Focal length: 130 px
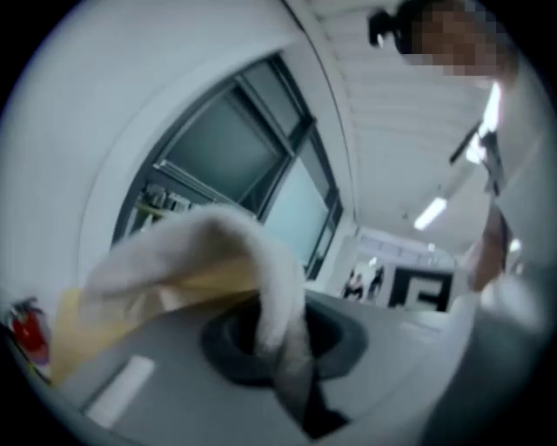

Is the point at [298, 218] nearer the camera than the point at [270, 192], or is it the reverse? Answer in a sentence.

The point at [270, 192] sits closer.

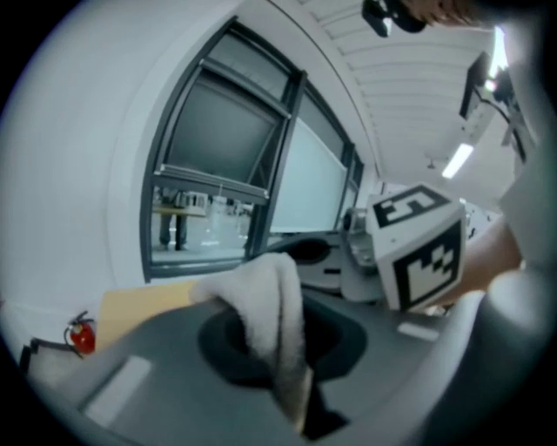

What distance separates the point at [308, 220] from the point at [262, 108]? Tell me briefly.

About 1.34 m apart.

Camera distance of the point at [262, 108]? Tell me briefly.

About 0.93 m.

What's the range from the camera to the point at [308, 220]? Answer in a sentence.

The point at [308, 220] sits about 1.68 m away.

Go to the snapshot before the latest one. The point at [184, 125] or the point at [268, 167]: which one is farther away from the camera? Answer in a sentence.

The point at [268, 167] is the farther one.

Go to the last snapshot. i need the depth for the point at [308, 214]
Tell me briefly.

1.65 m or so.

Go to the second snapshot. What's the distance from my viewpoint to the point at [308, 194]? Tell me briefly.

Depth: 1.55 m.

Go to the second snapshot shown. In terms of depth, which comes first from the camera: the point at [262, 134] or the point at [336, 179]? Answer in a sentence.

The nearer one is the point at [262, 134].

